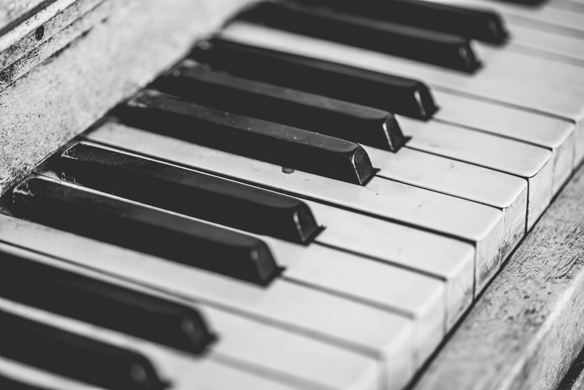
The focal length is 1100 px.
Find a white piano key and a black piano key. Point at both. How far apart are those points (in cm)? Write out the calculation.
White piano key: at (362, 279), depth ≈ 30.0 cm
Black piano key: at (142, 230), depth ≈ 31.4 cm
Offset across the image ≈ 6.3 cm
Depth offset = 31.4 - 30.0 = 1.4 cm
Total distance = √(offset across the image² + depth offset²) = √(6.3² + 1.4²) = 6.5 cm
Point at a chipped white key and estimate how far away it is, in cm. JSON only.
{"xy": [332, 190], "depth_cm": 33.7}
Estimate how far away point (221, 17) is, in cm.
43.8
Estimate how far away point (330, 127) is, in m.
0.367
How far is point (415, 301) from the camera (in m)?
0.291
